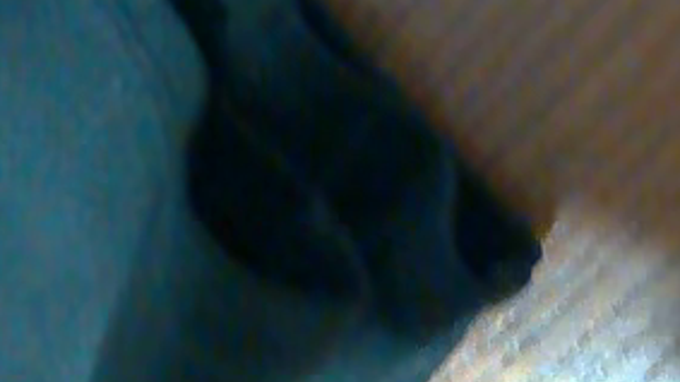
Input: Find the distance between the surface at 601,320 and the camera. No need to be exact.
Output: 4 in.
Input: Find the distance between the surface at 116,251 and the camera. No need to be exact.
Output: 5 in.
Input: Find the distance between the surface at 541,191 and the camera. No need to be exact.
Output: 4 in.
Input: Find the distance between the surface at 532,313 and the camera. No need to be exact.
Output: 4 in.
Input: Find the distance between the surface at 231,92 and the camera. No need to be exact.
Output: 5 in.
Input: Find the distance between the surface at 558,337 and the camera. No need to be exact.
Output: 4 in.
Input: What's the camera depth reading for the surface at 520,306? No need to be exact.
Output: 4 in.
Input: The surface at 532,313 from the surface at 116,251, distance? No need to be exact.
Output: 3 in.
